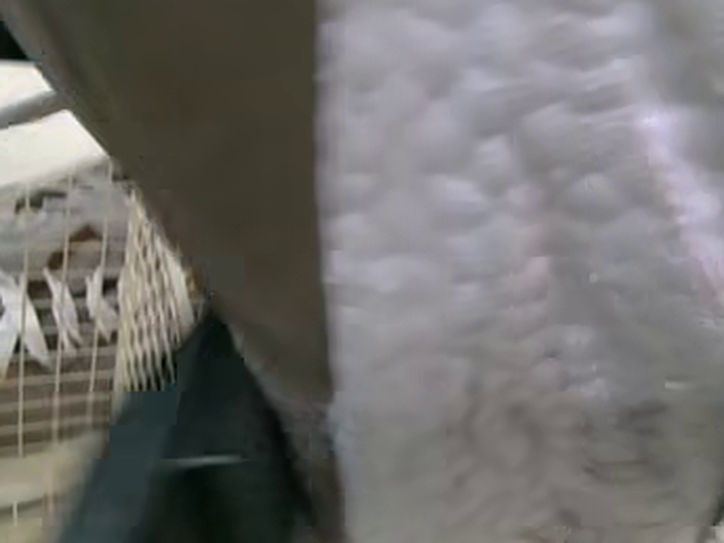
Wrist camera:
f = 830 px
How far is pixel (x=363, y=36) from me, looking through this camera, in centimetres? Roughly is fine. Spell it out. six centimetres
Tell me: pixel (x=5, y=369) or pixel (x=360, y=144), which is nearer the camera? pixel (x=360, y=144)
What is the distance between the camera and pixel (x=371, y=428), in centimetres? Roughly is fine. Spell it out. seven centimetres
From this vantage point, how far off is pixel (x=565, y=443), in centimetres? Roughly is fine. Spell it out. seven centimetres
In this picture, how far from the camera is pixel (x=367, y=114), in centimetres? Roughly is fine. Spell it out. six centimetres
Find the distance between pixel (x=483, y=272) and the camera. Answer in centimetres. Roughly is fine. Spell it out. six centimetres
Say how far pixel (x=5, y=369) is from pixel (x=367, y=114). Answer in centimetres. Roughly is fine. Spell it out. thirty-one centimetres
